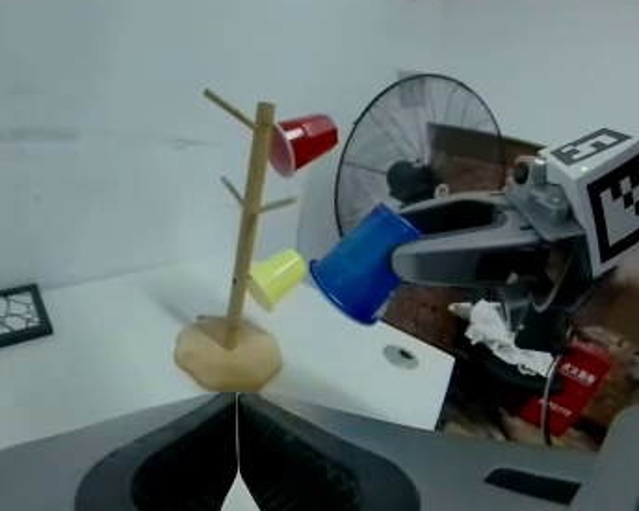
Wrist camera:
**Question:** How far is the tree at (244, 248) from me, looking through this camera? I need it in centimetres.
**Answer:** I'd say 33.6cm.

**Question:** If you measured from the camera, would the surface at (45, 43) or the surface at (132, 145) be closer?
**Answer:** Closer: the surface at (45, 43)

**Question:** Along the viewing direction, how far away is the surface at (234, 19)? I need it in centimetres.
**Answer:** The camera is 52.4cm from the surface at (234, 19).

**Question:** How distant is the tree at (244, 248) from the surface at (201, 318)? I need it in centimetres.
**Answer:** About 18.7cm.

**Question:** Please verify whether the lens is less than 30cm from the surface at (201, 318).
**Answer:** No

